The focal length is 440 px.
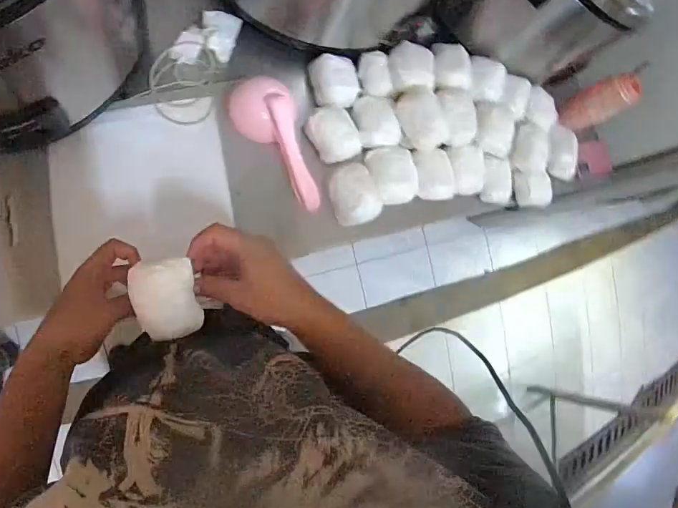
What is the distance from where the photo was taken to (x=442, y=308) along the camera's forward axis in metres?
1.632

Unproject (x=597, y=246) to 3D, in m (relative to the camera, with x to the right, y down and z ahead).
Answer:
(1.317, -0.047, 1.940)

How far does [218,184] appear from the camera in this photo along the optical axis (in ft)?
1.926

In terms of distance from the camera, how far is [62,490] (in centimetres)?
20.5

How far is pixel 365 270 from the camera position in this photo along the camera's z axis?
1548 mm

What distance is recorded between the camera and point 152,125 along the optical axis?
22.24 inches

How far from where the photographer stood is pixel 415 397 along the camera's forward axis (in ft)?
1.342

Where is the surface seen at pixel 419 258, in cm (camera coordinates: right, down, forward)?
(30.3, 1.7, 163.5)

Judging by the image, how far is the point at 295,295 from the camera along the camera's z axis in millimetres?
420

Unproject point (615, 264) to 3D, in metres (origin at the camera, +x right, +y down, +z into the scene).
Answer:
(1.490, 0.040, 1.997)

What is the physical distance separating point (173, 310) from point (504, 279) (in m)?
1.666

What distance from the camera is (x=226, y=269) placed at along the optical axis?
0.459 meters

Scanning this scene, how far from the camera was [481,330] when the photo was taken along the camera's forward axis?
5.651 ft
